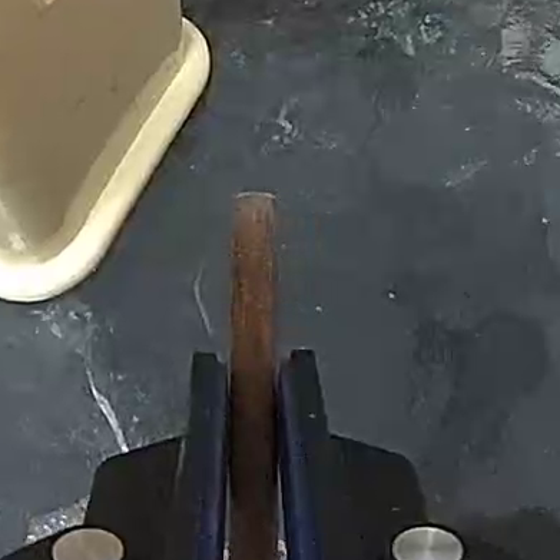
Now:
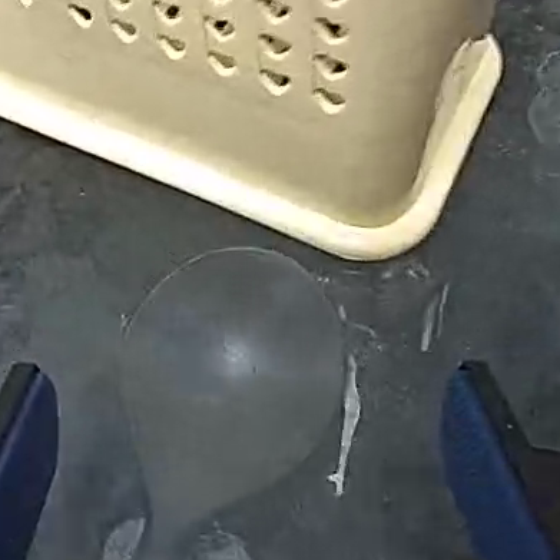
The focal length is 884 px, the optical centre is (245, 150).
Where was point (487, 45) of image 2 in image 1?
[193, 44]
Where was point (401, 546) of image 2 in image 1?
out of view
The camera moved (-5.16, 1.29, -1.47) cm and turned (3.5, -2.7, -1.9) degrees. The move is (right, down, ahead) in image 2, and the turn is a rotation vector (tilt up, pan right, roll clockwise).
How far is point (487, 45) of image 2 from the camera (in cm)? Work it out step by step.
Same point in image 1: (193, 44)
Lens distortion: too large to triangulate
Depth by eye ≈ 18.1 cm
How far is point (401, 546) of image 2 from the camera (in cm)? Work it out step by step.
Same point in image 1: out of view, so can't triangulate
Depth by eye ≈ 12.6 cm
